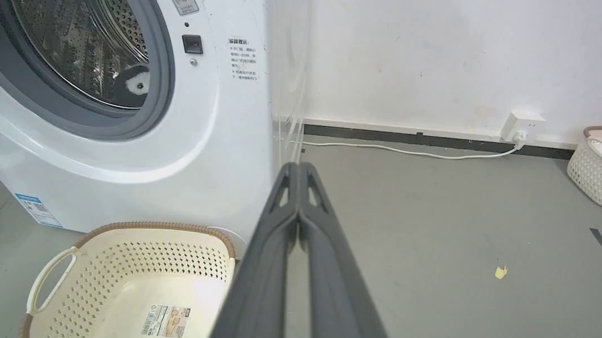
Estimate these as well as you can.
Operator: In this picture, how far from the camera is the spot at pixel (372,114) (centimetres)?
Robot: 91.3 centimetres.
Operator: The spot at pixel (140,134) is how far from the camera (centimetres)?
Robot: 44.6 centimetres.
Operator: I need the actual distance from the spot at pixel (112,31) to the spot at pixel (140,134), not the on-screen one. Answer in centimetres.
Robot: 34.5 centimetres.
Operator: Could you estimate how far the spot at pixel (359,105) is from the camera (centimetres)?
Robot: 90.1 centimetres.
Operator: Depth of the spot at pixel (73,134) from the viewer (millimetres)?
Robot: 469 millimetres.
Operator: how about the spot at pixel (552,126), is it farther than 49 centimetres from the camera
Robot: Yes.
